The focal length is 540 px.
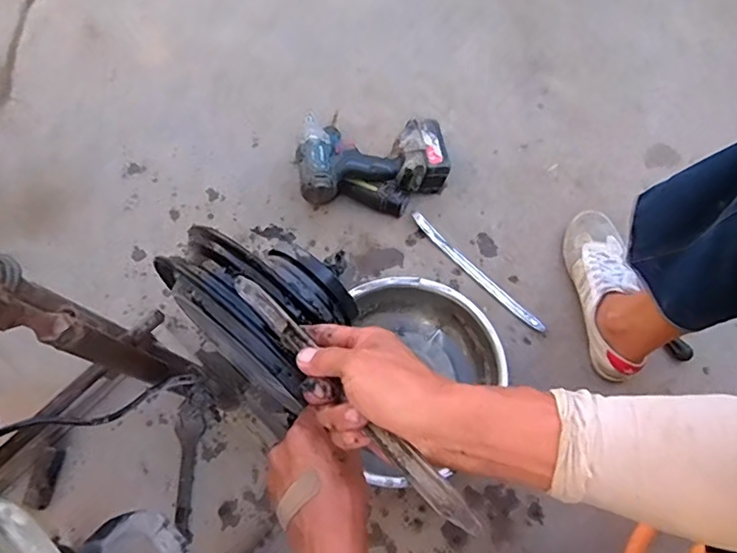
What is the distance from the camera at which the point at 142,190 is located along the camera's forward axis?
943 millimetres

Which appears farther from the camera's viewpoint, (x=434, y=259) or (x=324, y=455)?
(x=434, y=259)

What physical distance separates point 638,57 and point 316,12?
62.0 cm

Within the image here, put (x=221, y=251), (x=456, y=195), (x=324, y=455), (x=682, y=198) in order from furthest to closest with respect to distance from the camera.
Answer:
(x=456, y=195), (x=682, y=198), (x=221, y=251), (x=324, y=455)

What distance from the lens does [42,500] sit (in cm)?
74.7

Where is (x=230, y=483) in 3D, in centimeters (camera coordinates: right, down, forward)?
(-18.7, 28.4, 77.0)

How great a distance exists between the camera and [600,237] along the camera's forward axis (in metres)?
0.827

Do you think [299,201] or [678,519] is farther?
[299,201]

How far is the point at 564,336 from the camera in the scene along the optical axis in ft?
2.665

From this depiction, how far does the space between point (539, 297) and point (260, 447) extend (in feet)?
1.544

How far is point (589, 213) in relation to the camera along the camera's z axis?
835 millimetres

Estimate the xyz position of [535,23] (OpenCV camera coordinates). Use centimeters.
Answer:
(31.9, -48.1, 101.1)

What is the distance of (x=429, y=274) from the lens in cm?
87.2

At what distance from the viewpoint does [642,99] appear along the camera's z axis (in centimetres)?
97.1

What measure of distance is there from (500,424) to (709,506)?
0.431ft

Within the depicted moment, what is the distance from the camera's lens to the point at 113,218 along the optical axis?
92.6cm

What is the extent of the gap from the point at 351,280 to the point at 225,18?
57.8cm

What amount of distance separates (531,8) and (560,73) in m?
0.149

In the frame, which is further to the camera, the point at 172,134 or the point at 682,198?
the point at 172,134

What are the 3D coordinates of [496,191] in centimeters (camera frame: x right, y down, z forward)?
(22.1, -14.6, 91.9)

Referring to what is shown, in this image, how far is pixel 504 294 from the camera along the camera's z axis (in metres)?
0.850

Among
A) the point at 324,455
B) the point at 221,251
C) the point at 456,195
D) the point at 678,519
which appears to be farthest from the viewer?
the point at 456,195

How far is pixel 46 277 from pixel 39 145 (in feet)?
0.818
